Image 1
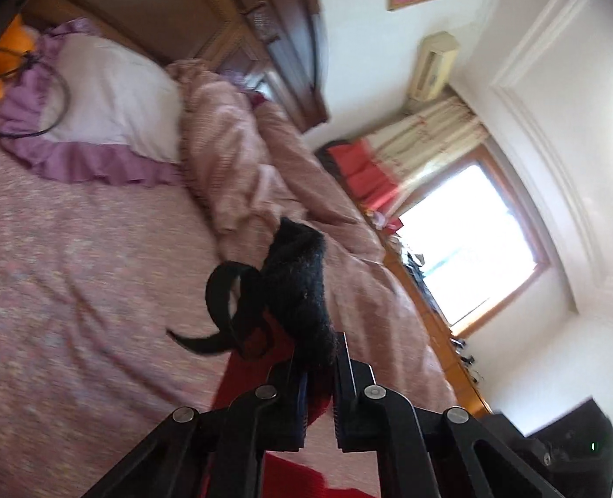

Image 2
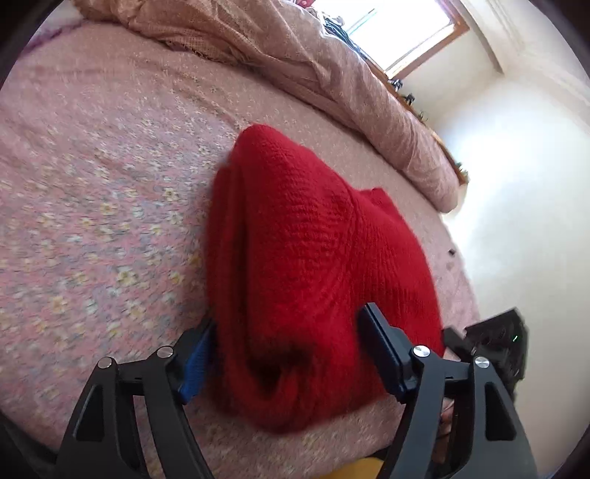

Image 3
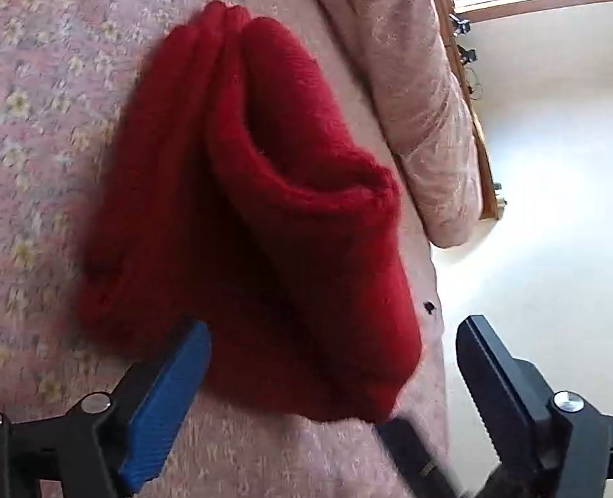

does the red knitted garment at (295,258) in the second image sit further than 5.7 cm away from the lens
yes
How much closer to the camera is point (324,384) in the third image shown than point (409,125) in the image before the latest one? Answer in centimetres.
29.7
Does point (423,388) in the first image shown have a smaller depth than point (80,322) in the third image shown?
no
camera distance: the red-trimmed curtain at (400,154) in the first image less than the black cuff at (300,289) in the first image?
no
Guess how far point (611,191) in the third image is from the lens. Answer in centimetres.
190.2
